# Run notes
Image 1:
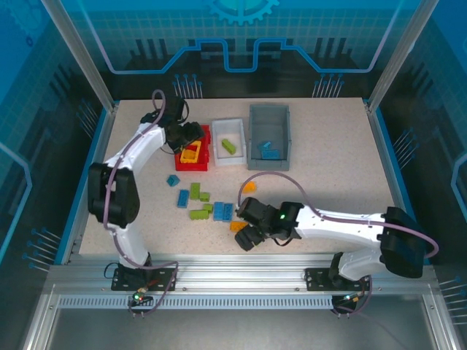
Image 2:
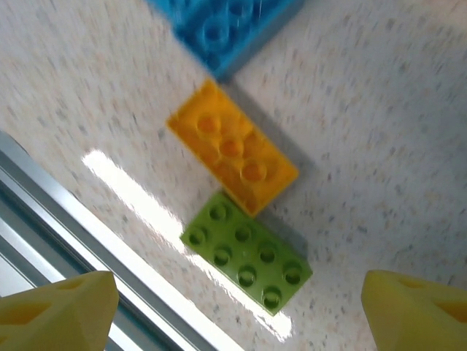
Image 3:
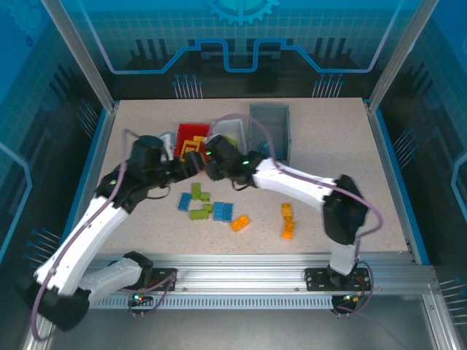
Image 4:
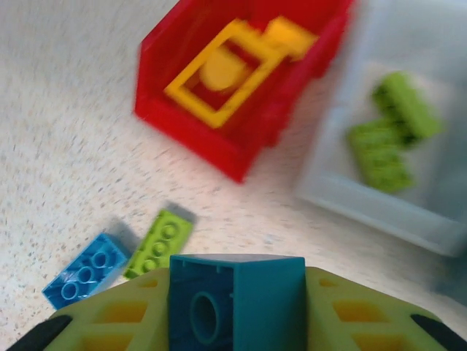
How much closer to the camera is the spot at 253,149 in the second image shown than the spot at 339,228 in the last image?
104 millimeters
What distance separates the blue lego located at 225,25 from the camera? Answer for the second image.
approx. 137 millimeters
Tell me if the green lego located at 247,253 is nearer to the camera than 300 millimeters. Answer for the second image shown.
yes
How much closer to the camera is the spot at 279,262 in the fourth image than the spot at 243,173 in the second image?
62 millimeters
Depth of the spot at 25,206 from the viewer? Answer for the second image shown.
approx. 174 millimeters
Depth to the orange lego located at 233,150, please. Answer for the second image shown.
approx. 141 millimeters
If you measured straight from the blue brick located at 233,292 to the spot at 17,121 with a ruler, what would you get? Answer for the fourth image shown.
approx. 334 millimeters
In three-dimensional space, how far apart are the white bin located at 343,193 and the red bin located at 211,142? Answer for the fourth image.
approx. 108 millimeters
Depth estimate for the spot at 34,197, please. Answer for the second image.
approx. 172 millimeters
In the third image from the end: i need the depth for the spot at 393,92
approx. 151 millimeters
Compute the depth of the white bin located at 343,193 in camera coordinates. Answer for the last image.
approx. 213 millimeters
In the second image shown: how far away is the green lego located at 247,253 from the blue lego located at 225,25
approx. 111 millimeters
